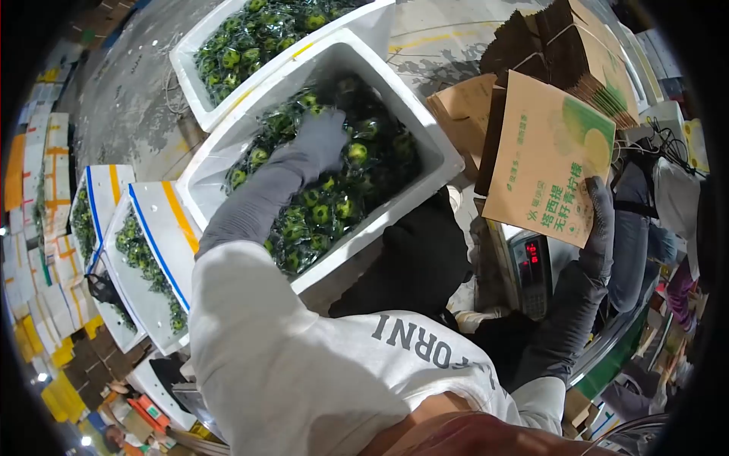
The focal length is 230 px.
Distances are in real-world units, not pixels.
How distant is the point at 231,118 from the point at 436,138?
38.5 centimetres

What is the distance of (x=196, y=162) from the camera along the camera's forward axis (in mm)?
380

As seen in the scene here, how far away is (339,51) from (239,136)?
0.276 metres

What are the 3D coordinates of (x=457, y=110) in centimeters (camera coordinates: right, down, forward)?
(25.0, -31.7, 50.0)

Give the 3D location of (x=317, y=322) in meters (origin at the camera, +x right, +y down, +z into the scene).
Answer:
(-0.040, 0.084, 0.210)

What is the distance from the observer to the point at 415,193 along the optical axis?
0.395 meters

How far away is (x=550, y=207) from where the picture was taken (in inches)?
8.35

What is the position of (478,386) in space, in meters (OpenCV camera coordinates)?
(0.115, 0.146, 0.168)

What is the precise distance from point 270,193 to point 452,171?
30.2cm

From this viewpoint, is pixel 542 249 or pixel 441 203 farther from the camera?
pixel 542 249

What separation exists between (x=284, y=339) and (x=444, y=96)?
2.002 feet

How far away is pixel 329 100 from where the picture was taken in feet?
1.548

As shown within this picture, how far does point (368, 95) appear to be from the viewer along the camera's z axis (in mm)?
452

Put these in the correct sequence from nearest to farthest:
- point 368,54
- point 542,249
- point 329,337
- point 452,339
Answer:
point 329,337, point 452,339, point 368,54, point 542,249

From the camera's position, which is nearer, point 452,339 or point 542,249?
point 452,339

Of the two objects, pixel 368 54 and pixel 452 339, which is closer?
pixel 452 339

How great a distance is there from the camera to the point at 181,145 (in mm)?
667

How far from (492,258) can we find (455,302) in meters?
0.196

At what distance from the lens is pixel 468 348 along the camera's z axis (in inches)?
10.23

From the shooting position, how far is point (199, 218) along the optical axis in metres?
0.420

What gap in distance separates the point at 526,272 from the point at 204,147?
2.815 feet

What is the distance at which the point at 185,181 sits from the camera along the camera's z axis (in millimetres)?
391

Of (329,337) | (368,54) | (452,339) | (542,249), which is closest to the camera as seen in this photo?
(329,337)
